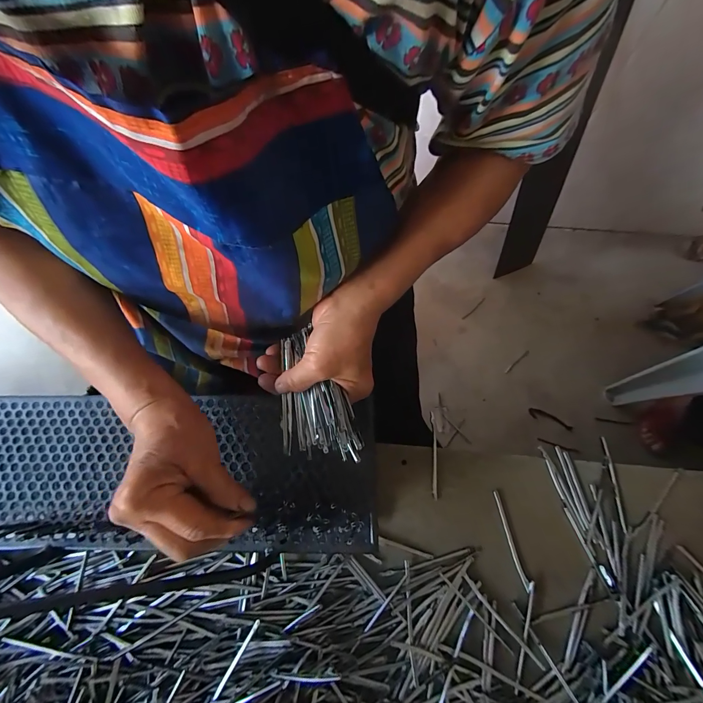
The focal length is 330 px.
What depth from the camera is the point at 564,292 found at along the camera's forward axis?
3.828 feet

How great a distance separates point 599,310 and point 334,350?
1.211 m

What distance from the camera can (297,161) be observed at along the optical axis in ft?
0.561

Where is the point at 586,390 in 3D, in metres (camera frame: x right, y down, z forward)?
(0.714, 0.118, 0.994)

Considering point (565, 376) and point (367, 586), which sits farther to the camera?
point (565, 376)

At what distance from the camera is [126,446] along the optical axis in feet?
1.084

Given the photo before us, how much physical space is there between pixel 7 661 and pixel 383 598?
0.390m

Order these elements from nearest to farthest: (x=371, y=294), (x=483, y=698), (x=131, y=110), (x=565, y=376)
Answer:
(x=131, y=110) < (x=371, y=294) < (x=483, y=698) < (x=565, y=376)

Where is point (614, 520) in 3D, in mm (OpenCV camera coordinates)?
(295, 189, 366)

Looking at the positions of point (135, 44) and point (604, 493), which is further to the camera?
point (604, 493)

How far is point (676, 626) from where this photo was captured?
329 mm

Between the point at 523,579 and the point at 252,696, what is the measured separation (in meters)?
0.292

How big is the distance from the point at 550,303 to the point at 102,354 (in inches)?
49.37

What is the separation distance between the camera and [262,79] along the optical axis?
148 millimetres

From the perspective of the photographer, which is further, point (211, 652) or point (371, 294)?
point (211, 652)

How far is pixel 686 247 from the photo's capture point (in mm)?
1051

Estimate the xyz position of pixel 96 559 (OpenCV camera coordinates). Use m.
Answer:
(-0.292, 0.238, 0.374)

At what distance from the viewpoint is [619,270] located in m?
1.137

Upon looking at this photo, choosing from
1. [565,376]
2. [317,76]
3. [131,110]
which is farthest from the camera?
[565,376]

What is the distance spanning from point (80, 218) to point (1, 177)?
0.034 metres

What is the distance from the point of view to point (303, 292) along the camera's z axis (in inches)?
9.58

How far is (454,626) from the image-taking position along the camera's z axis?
0.342 metres

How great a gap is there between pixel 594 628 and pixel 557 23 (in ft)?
1.686
